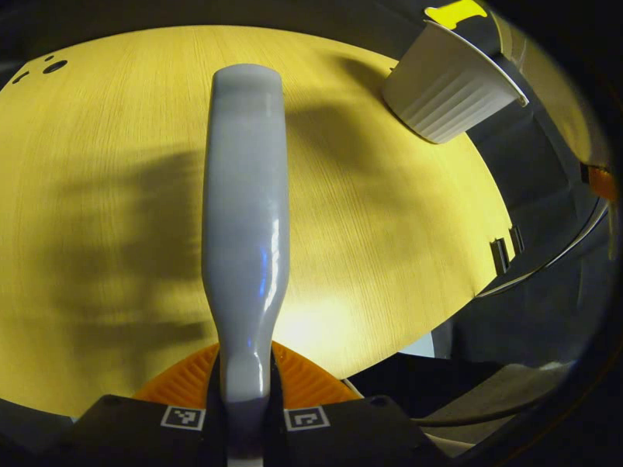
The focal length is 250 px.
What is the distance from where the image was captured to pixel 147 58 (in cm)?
22.4

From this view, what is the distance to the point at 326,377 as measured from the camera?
3.84 inches

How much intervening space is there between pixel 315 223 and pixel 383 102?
0.304 meters

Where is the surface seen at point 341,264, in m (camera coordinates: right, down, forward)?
(0.029, 0.032, 0.235)

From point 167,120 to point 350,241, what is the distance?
0.239 meters

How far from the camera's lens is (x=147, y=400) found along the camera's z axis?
2.21 inches

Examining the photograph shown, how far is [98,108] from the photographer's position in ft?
0.588

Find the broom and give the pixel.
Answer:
(244,212)

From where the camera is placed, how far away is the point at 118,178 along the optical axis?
175 millimetres

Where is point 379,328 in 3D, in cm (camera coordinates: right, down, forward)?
(7.5, 10.8, 23.5)

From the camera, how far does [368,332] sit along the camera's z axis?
0.749 feet

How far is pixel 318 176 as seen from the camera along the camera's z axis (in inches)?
9.93

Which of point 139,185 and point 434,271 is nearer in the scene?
point 139,185

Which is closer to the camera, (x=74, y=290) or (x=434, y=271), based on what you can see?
(x=74, y=290)

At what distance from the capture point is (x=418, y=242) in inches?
11.35

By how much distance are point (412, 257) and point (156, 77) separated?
0.413 metres

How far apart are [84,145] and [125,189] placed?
3.61 inches
